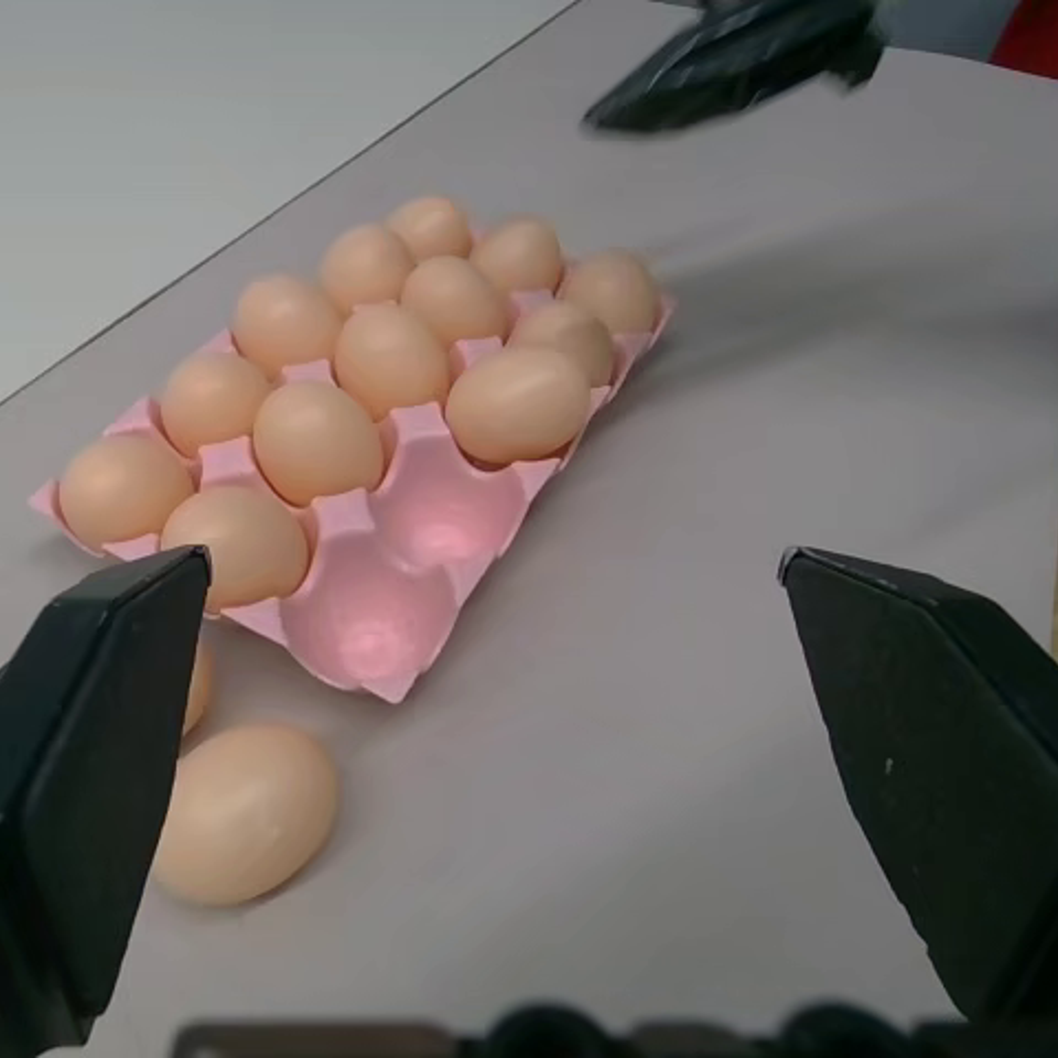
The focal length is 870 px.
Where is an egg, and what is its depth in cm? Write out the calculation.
Pixel: (254, 803)
Edges: (226, 907), (275, 726)
Size in the image = sqrt((275 - 226)^2 + (907 - 726)^2) = 188 px
Real size: about 4.3 cm
Depth = focal length * real size / size in the image = 870 * 4.3 / 188 = 19.9 cm
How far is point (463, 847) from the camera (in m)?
0.222
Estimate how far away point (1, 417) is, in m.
0.335
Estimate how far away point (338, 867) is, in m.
0.218
